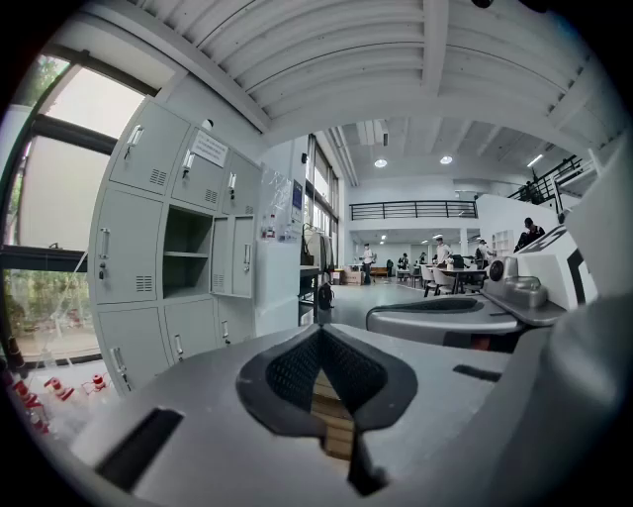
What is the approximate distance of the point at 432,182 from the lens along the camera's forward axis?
5.39 metres

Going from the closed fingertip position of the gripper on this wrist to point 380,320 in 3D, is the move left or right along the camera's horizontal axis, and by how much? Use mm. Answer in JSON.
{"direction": "right", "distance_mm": 37}

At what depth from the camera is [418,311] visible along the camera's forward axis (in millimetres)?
91

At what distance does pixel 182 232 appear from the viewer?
2.728 feet

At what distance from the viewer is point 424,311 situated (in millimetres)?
89

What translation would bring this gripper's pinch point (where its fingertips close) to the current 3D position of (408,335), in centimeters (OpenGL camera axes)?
(5.0, 0.1, 3.1)

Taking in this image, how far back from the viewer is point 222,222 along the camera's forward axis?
0.72m

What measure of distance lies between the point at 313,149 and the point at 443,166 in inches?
229.89

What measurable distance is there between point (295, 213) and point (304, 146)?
1.50 meters

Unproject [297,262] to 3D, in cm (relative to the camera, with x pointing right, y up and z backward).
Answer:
(-19.6, -10.1, -143.1)

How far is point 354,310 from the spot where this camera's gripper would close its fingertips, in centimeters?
265.3

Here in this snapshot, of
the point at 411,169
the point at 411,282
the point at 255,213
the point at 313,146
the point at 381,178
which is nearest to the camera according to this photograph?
the point at 255,213

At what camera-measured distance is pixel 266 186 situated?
115.2cm

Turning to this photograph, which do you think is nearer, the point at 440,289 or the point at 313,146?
the point at 440,289

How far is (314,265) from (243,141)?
201.3 centimetres

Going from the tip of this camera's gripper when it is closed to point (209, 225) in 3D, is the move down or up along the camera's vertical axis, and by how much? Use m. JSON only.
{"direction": "up", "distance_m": 0.212}

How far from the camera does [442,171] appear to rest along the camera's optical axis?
5.09 meters

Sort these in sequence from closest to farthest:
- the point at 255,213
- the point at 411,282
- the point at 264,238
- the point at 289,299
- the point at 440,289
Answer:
the point at 255,213, the point at 264,238, the point at 289,299, the point at 440,289, the point at 411,282

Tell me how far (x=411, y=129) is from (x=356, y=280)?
5.59m

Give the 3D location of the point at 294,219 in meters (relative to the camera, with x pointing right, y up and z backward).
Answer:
(-0.373, 0.533, -2.346)

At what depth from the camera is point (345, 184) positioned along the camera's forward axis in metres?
6.21

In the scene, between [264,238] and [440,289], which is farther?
[440,289]

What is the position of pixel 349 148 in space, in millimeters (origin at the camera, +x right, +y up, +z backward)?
(1205, 3925, -4883)

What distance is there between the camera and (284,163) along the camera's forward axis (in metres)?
2.05

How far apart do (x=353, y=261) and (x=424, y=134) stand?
561.6 cm

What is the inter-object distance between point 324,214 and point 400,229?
137.94 inches

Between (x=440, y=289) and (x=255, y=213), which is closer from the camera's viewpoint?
(x=255, y=213)
